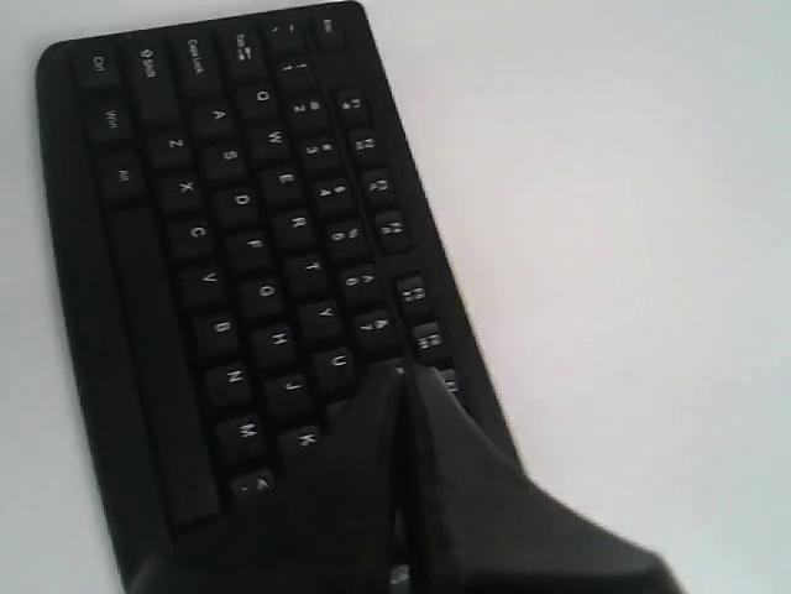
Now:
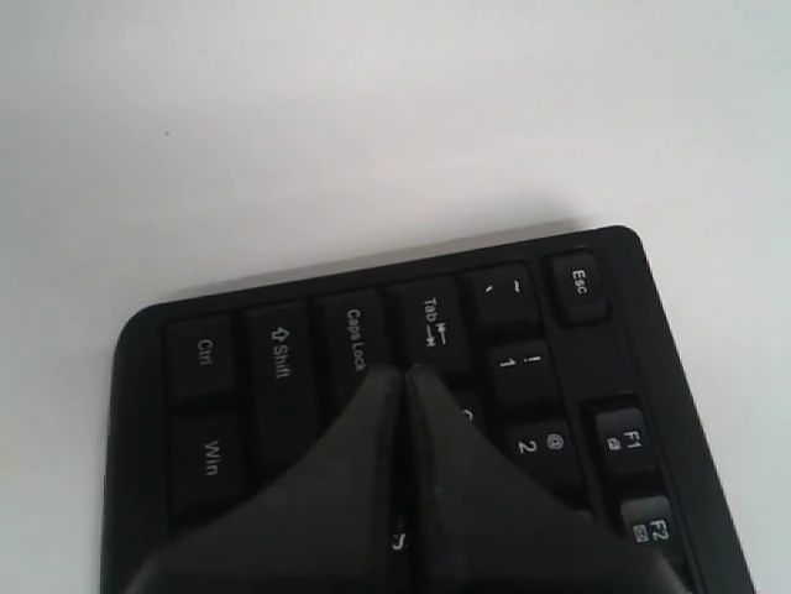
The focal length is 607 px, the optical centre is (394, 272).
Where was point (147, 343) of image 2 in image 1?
[59, 62]
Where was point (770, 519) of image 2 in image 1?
[438, 161]
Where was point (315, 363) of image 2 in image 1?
[171, 69]
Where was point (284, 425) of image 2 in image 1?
[155, 101]
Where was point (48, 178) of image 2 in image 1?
out of view
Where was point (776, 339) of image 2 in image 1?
[446, 73]
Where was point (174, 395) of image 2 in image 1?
[82, 88]
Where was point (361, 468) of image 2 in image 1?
on the gripper
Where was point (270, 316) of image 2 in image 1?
[139, 44]
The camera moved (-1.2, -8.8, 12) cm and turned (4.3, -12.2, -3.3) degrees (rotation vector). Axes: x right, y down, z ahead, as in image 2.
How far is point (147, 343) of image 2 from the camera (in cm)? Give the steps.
Match in image 1: (59, 62)
Lens distortion: small
Corrected for the turn = (59, 62) rotated by (-4.3, 12.2, 3.3) degrees = (227, 114)
Disparity in y = 114 - 343 = -229 px
Pixels from centre = 114 - 272 = -158 px
Depth = (focal length × move down - pixels from centre × move ahead) / disparity = (607 × (-8.8) - (-158) × 12) / (-229) = (-5341.6 - (-1896)) / (-229) = -3445.6 / (-229) = 15.0 cm
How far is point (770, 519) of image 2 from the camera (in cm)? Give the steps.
Match in image 1: (438, 161)
Lens distortion: small
Corrected for the turn = (438, 161) rotated by (-4.3, 12.2, 3.3) degrees = (576, 211)
Disparity in y = 211 - 519 = -308 px
Pixels from centre = 211 - 272 = -61 px
Depth = (focal length × move down - pixels from centre × move ahead) / disparity = (607 × (-8.8) - (-61) × 12) / (-308) = (-5341.6 - (-732)) / (-308) = -4609.6 / (-308) = 15.0 cm
